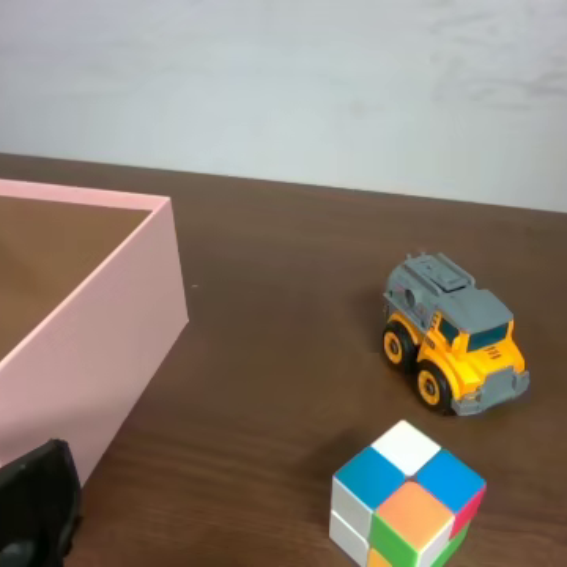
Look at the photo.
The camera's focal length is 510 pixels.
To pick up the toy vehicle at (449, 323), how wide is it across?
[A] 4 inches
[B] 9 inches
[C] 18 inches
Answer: A
